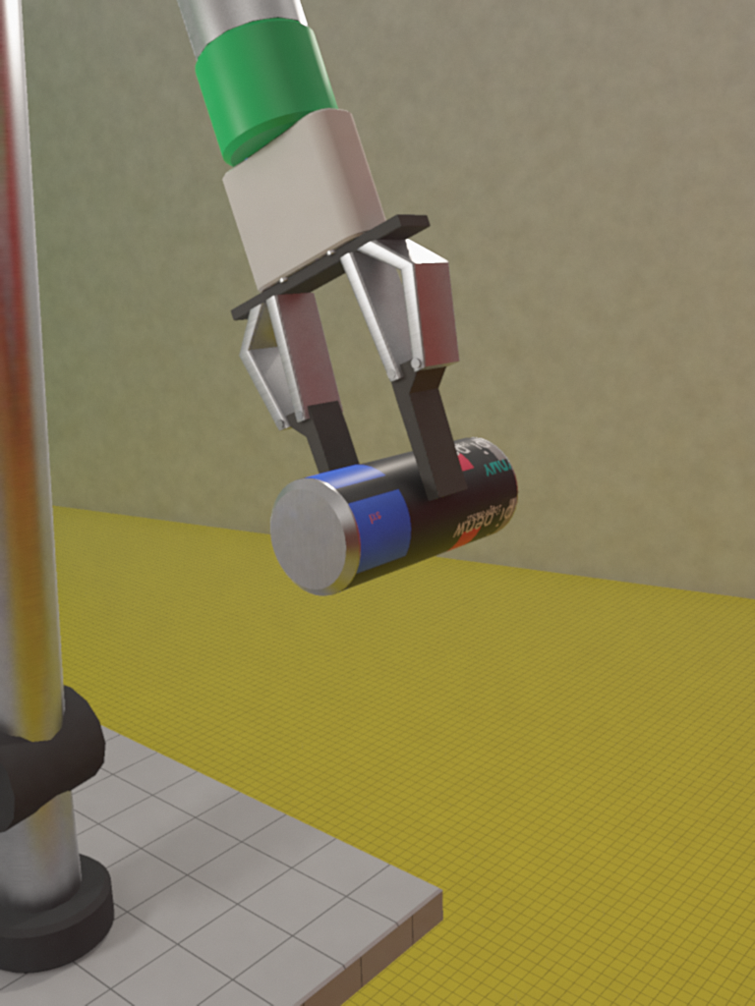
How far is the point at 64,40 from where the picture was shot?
4344mm

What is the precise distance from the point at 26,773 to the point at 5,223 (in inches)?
13.41

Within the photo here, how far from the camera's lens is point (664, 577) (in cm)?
383.4

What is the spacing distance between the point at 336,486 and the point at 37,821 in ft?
1.295

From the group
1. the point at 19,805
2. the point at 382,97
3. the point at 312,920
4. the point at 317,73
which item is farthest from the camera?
the point at 382,97

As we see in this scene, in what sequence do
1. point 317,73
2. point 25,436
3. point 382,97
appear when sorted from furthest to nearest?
point 382,97 > point 25,436 > point 317,73

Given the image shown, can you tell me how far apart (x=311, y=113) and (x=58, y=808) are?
0.485 meters

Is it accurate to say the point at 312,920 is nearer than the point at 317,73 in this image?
No

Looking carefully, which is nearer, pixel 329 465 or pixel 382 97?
pixel 329 465

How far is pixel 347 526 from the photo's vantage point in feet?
1.518

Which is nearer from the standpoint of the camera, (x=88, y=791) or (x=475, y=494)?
(x=475, y=494)

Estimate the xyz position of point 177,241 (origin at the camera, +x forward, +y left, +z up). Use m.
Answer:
(4.357, 0.799, 1.046)

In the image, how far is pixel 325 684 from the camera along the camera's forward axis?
10.344ft

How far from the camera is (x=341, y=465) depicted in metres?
0.544

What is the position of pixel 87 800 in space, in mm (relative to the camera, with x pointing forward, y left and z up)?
(943, 251, -257)

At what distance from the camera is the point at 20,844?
2.381 feet

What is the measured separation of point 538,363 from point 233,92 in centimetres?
339.9

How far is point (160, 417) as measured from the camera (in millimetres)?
4623

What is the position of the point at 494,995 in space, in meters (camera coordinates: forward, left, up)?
(1.928, -0.208, -0.871)

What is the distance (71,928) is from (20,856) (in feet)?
0.198

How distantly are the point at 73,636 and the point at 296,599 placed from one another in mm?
759

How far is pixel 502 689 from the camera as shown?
309.6cm

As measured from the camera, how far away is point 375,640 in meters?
3.452
